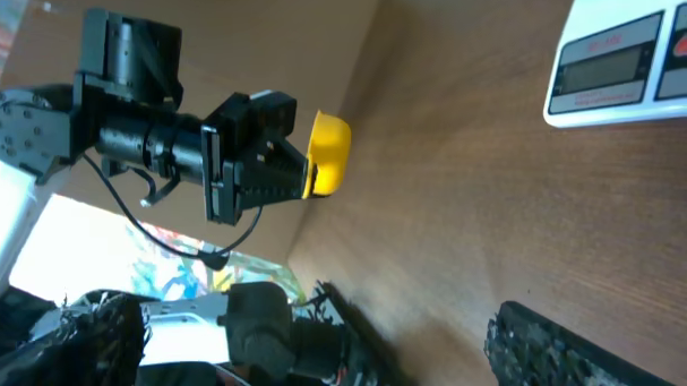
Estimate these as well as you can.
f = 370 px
Should the gripper go up or down in the onboard camera view so it's aimed squarely at the scale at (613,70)?
Answer:
up
Which way is the scale from the fingertips, left or right, and how far in millimeters? A rough figure will do. Number only. Use signs: + is right.
Answer:
188
Relative to the gripper, how far over to the left or right is the scoop in millimeters? A rough figure will do. Number only. Positive means right.
Answer:
5
How much does the wrist need to advance for the fingertips to be even with the scale in millimeters? A rough figure will do. Number only.
Answer:
173
